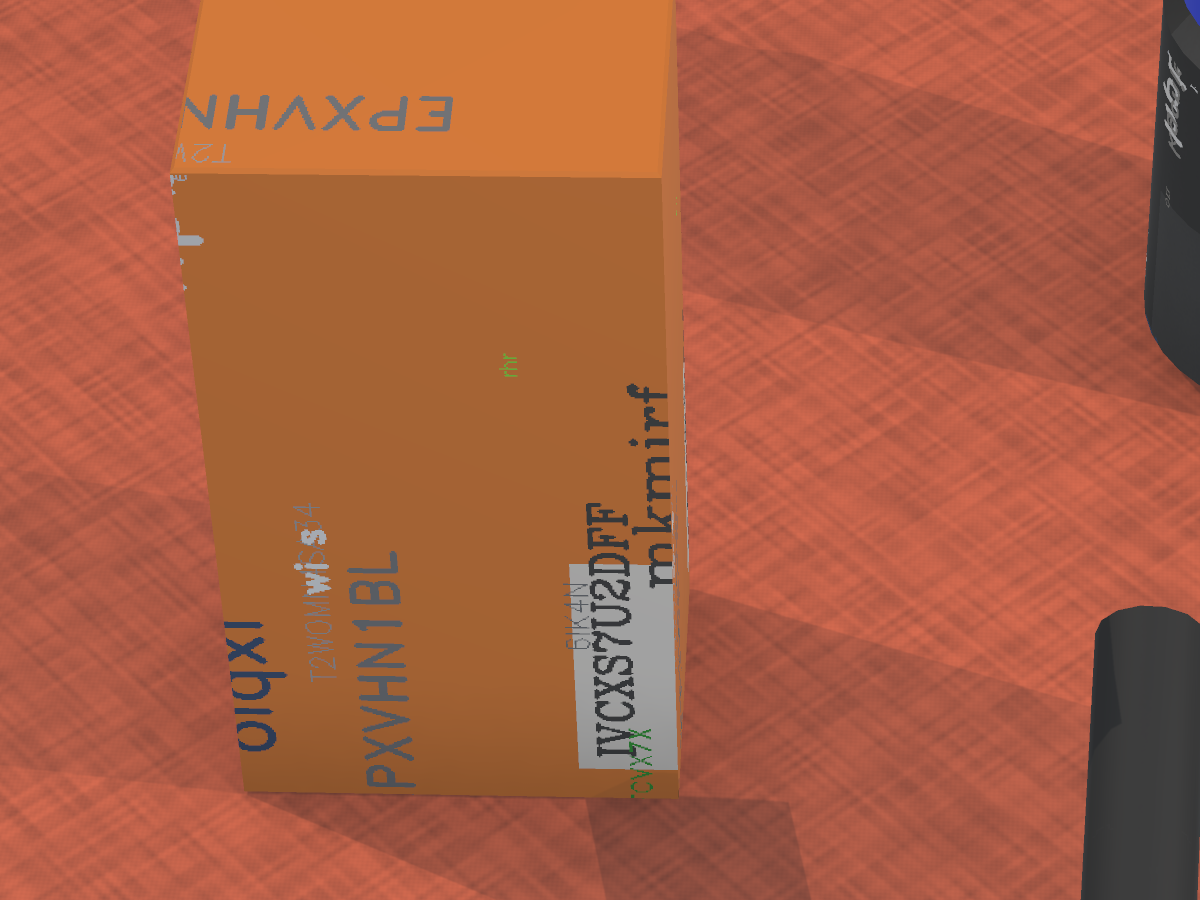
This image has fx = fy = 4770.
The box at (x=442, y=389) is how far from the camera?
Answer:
Approximately 922 mm.
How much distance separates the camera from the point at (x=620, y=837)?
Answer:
I'd say 993 mm.
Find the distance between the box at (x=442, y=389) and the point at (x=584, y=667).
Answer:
Roughly 81 mm in a straight line.
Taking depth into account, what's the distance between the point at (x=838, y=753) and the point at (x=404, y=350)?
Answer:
approx 153 mm
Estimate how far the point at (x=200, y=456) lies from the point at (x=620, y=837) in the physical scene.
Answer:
About 151 mm, straight-line.
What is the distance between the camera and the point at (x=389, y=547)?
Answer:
That's 952 mm.
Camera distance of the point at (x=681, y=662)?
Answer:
1005 mm.
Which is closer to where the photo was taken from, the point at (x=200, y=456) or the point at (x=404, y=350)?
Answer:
It looks like the point at (x=404, y=350) is nearer.
